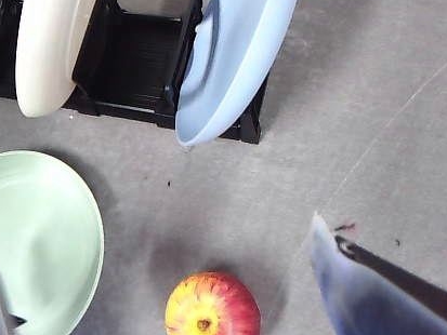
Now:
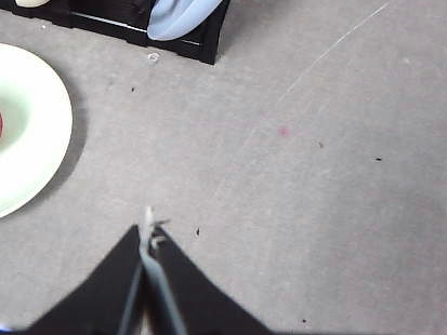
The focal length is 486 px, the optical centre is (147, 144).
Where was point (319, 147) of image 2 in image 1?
[396, 245]
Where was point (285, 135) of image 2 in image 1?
[351, 232]
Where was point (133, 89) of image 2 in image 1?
[169, 183]
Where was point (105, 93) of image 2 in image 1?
[139, 191]
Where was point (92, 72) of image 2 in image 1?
[124, 167]
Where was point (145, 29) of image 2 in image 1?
[173, 120]
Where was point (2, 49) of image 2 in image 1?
[29, 155]
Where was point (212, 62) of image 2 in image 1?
[256, 140]
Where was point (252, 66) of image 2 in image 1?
[305, 142]
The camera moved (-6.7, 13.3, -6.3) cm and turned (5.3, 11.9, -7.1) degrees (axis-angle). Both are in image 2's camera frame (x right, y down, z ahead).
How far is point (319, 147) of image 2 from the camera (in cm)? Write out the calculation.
Same point in image 1: (396, 245)
Lens distortion: small
Corrected for the turn = (396, 245) rotated by (-5.3, -11.9, 7.1) degrees = (268, 306)
Parallax in y = 306 - 147 = 159 px
Pixels from centre = 306 - 144 = 162 px
Depth = (focal length · move down - pixels from centre · move ahead) / parallax = (486 · 13.3 - 162 · (-6.3)) / 159 = (6463.8 - (-1020.6)) / 159 = 7484.4 / 159 = 47.1 cm
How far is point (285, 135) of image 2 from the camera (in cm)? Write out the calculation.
Same point in image 1: (351, 232)
Lens distortion: small
Corrected for the turn = (351, 232) rotated by (-5.3, -11.9, 7.1) degrees = (229, 290)
Parallax in y = 290 - 135 = 155 px
Pixels from centre = 290 - 144 = 146 px
Depth = (focal length · move down - pixels from centre · move ahead) / parallax = (486 · 13.3 - 146 · (-6.3)) / 155 = (6463.8 - (-919.8)) / 155 = 7383.6 / 155 = 47.6 cm
